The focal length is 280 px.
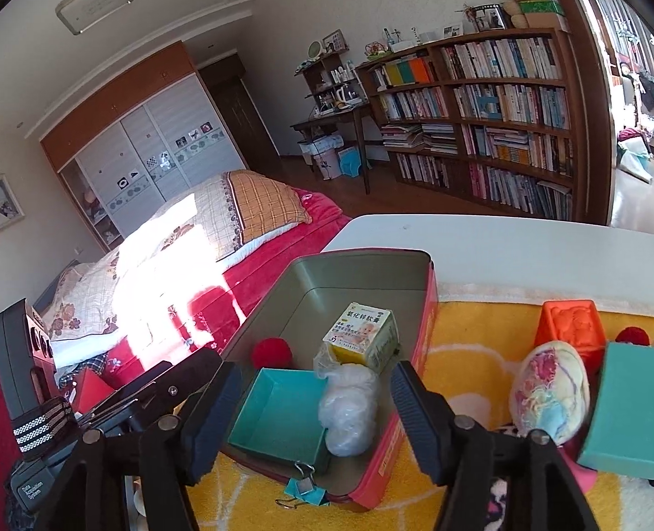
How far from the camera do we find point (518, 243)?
329 mm

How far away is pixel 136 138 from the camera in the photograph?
110.62 inches

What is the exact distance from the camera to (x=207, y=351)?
0.487 ft

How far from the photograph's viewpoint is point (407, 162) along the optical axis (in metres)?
2.171

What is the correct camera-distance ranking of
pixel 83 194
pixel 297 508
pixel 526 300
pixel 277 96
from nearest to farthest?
pixel 297 508 < pixel 526 300 < pixel 83 194 < pixel 277 96

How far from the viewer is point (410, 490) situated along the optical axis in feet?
0.485

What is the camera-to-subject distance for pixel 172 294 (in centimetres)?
115.5

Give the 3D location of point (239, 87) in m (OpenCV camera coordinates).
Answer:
(-1.636, -3.506, 4.524)

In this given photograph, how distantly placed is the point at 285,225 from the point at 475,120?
127.0 cm

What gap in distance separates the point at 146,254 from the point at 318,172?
2428mm

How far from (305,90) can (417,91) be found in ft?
6.161

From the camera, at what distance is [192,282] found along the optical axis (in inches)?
46.28

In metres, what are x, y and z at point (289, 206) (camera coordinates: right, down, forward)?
(-0.174, -0.281, 1.305)

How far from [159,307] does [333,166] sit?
8.158 feet

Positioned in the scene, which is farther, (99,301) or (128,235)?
(128,235)

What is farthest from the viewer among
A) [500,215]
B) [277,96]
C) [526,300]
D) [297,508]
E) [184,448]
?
[277,96]

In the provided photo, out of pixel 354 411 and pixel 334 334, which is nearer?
pixel 354 411

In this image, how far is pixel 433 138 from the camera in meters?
1.764

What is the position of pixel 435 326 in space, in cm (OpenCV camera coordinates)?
(11.2, 6.0, 26.9)

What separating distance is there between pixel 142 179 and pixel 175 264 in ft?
9.175

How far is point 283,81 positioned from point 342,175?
175.0 centimetres

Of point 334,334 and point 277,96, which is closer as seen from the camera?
point 334,334

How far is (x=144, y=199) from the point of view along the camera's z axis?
3.145 m
